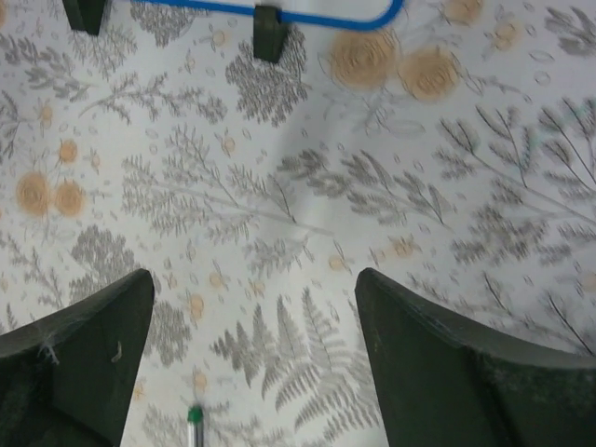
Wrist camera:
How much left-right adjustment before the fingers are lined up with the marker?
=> 45 millimetres left.
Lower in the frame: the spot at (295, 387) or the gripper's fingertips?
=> The spot at (295, 387).
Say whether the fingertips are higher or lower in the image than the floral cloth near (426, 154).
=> Lower.
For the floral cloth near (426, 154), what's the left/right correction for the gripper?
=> 100 millimetres right.
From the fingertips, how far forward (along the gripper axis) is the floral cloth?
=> 102 millimetres.
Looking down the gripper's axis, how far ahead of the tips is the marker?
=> 6 millimetres.
